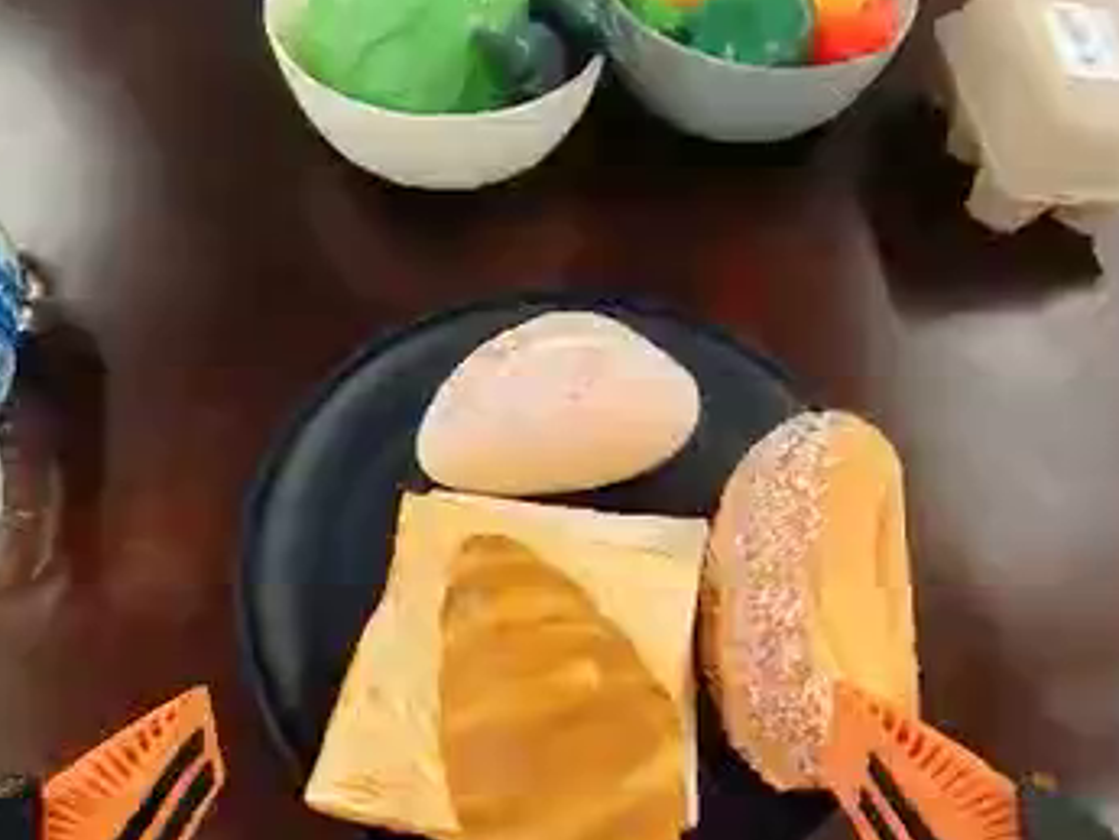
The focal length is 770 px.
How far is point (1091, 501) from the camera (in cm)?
33.8
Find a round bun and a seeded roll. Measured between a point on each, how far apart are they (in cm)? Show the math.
Round bun: at (556, 403), depth ≈ 28.4 cm
Seeded roll: at (812, 595), depth ≈ 24.6 cm
Gap in the image plane ≈ 10.4 cm
Depth gap = 28.4 - 24.6 = 3.8 cm
Straight-line distance = sqrt(gap in the image plane^2 + depth gap^2) = sqrt(10.4^2 + 3.8^2) = 11.1 cm
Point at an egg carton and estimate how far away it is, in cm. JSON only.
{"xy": [1071, 95], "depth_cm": 36.0}
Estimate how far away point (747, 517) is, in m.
0.27
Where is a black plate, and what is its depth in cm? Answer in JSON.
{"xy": [287, 559], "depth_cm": 29.5}
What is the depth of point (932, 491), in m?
0.34
